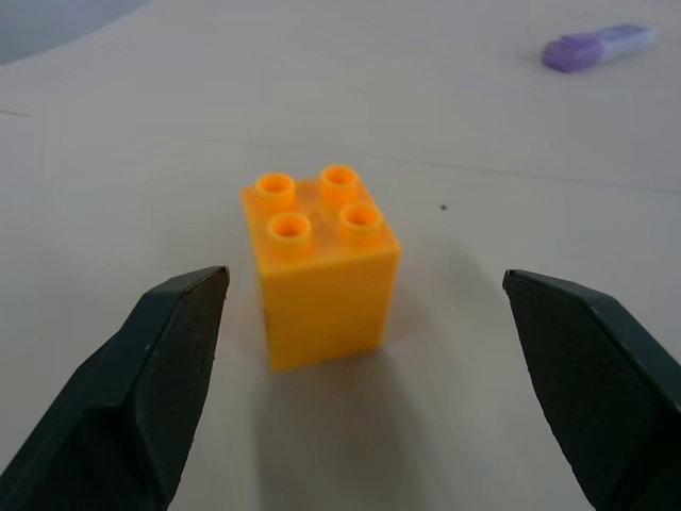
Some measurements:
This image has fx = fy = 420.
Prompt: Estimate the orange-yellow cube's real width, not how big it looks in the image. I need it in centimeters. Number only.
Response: 3.4

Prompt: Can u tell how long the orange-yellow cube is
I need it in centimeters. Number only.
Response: 5.1

